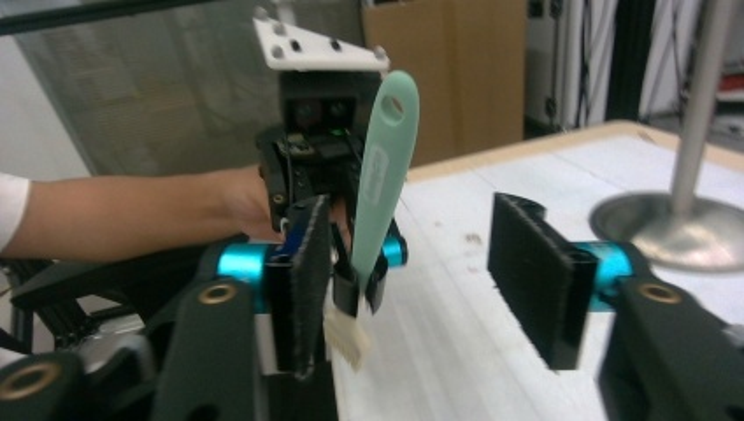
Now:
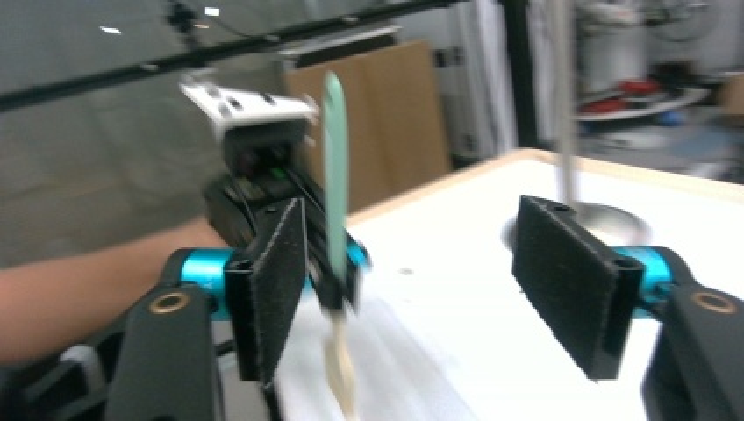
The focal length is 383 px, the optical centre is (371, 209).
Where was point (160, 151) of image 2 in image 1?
[234, 77]
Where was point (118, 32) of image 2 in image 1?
out of view
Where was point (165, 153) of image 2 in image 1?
[238, 79]
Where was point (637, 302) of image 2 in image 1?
on the gripper
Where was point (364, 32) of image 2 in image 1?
out of view
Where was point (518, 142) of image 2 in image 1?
[605, 114]
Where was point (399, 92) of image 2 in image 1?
[483, 41]
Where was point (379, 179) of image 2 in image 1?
[446, 134]
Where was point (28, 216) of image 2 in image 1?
[115, 125]
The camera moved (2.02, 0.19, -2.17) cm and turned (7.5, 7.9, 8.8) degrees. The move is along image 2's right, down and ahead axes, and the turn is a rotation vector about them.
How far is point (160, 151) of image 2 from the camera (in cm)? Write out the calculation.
Match in image 1: (234, 77)
Lens distortion: small
With the camera's turn undone = (234, 77) rotated by (-7.5, -7.9, -8.8) degrees = (161, 151)
Parallax in x = 161 - 160 = 1 px, too small to triangulate
Depth ~ 201.6 cm
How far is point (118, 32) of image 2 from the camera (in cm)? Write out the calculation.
Match in image 1: out of view, so can't triangulate
Depth ~ 193.5 cm
